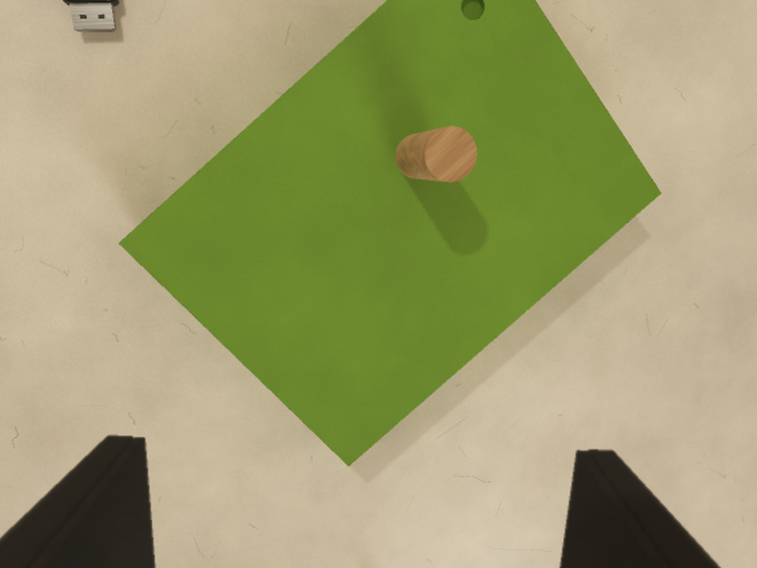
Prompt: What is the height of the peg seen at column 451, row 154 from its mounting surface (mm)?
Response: 43 millimeters

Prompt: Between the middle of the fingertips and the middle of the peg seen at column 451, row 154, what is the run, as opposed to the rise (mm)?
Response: 67 millimeters

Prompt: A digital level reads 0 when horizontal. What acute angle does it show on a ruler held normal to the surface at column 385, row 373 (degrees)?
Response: 90 deg

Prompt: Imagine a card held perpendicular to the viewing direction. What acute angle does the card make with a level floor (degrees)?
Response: 15 deg

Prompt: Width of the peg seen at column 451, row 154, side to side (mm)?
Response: 16 millimeters

